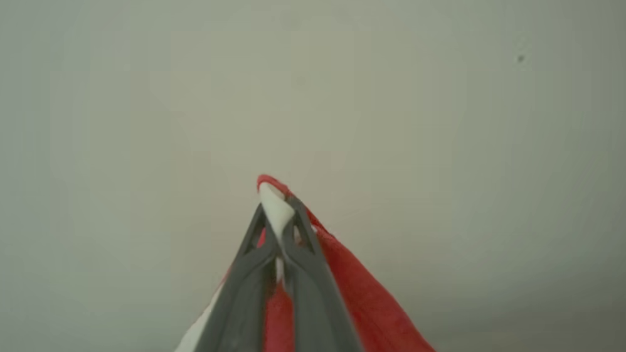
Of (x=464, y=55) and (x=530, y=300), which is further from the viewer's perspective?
(x=530, y=300)

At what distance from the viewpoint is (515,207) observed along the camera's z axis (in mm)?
370

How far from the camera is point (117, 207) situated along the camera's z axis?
434 mm

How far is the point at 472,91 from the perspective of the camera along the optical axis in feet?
1.129

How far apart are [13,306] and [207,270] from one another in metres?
0.451

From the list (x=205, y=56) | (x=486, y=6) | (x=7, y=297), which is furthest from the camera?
(x=7, y=297)

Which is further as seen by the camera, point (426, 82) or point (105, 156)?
point (105, 156)

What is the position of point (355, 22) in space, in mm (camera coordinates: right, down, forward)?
(45, -162, 340)

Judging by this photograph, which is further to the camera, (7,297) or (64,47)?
(7,297)

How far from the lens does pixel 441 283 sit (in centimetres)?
40.5

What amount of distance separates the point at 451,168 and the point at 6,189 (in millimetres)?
669

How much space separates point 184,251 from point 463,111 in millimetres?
412

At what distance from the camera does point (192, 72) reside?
0.371 meters

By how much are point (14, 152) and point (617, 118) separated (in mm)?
789

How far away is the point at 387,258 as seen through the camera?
40.5cm

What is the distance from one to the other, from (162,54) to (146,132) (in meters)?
0.101

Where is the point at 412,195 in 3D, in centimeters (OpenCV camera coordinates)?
(12.1, 2.4, 38.1)

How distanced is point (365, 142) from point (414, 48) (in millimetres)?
109

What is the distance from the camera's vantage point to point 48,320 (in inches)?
20.44

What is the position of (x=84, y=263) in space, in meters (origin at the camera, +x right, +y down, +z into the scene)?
(-0.381, 0.146, 0.470)

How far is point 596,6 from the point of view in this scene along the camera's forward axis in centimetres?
31.1

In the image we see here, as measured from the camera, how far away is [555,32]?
32.2 centimetres

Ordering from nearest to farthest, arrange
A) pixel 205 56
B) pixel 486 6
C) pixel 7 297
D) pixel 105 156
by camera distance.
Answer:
1. pixel 486 6
2. pixel 205 56
3. pixel 105 156
4. pixel 7 297
